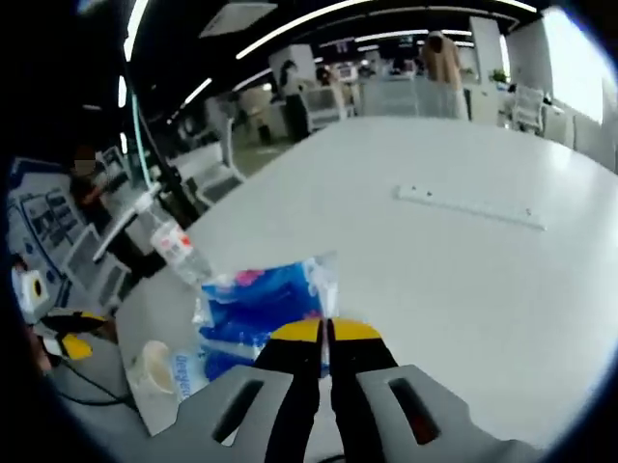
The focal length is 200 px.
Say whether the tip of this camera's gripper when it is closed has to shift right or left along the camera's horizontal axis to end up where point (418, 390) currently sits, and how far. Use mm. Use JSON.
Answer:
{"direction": "right", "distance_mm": 20}

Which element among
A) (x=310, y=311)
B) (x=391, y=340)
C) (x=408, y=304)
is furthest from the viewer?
(x=408, y=304)

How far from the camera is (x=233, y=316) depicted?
150 millimetres

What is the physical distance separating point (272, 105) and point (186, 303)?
401.6 cm

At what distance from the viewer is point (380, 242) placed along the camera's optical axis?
0.885 ft

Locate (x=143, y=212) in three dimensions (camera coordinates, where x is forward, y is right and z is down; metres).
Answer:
(0.205, -0.240, -0.019)

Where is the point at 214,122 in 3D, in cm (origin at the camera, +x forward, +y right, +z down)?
(353.4, -218.9, -219.1)

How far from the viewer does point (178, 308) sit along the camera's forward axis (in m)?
0.268

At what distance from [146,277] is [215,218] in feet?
0.803

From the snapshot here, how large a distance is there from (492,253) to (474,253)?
0.097ft

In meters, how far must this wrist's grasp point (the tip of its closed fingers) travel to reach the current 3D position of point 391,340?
0.092

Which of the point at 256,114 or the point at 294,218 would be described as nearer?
the point at 294,218

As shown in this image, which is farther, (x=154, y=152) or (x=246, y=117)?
(x=246, y=117)

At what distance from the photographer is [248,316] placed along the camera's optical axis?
147mm

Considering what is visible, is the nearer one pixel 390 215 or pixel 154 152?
pixel 390 215

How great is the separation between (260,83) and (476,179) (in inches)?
168.51

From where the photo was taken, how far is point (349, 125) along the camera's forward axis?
772mm

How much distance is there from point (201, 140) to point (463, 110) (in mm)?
4480

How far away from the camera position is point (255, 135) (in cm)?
376.9

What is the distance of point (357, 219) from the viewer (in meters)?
0.318

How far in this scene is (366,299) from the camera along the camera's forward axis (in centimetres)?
21.3

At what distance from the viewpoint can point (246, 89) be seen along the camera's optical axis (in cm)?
332.7

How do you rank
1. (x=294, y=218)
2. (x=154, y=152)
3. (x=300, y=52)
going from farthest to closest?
(x=300, y=52) → (x=154, y=152) → (x=294, y=218)

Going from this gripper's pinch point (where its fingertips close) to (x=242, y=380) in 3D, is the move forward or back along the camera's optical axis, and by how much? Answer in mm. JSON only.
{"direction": "back", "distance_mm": 78}

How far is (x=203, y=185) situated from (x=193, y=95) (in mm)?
3350

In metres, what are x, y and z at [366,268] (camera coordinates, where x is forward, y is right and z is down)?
(0.245, 0.059, 0.052)

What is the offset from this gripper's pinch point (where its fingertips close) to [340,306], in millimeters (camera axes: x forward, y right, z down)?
(88, 13, 33)
